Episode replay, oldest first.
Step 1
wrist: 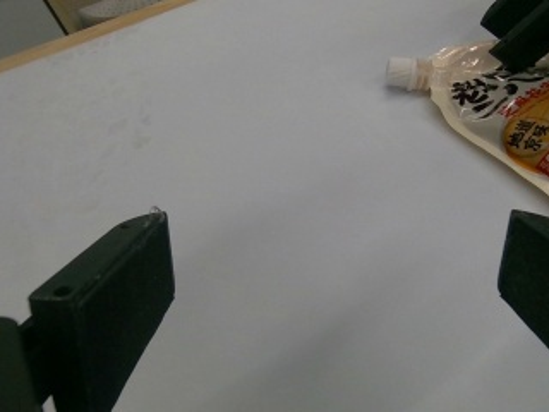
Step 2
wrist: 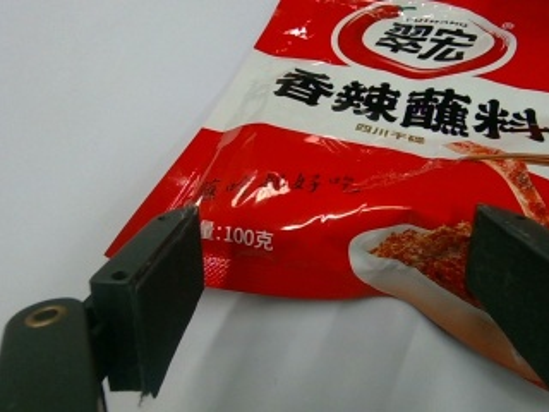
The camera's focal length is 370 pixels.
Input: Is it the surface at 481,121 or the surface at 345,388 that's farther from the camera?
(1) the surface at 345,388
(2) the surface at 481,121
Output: (2)
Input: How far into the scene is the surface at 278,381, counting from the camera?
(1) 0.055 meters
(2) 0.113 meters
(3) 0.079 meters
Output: (2)
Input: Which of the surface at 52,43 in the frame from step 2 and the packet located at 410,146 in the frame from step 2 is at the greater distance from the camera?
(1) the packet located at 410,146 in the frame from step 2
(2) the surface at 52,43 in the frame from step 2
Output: (2)
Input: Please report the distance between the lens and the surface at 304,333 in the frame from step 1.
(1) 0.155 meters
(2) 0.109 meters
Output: (1)
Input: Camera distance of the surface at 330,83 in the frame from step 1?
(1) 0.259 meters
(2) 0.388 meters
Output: (1)
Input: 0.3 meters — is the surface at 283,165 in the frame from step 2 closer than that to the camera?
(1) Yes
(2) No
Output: (1)
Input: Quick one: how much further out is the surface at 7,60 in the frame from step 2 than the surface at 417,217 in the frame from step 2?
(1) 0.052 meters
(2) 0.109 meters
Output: (2)
